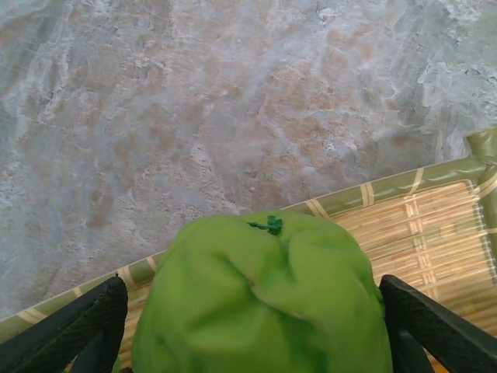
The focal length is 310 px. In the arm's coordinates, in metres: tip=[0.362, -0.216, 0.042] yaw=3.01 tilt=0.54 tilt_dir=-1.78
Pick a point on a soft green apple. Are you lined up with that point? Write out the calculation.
Soft green apple: pixel (264, 303)
Spot straight below the gripper: (251, 292)
Offset right in the image ≈ 0.001 m
Offset up in the image ≈ 0.008 m, after correcting for the viewing angle (in raw pixels, the point is below the landing spot)
Image right, in the arm's axes = (cos(yaw), sin(yaw)) = (cos(3.01), sin(3.01)) = (-0.991, 0.131)
Image up, in the arm's axes = (-sin(yaw), cos(yaw)) = (-0.131, -0.991)
Move = offset right × image right + offset up × image up = 0.001 × (-0.991, 0.131) + 0.008 × (-0.131, -0.991) = (-0.002, -0.008) m
Goal = tip + move = (0.362, -0.216) + (-0.002, -0.008) = (0.360, -0.224) m
Distance to move = √((-0.002)² + (-0.008)²) = 0.008 m
Lined up (within 0.02 m)? 0.008 < 0.02, so yes
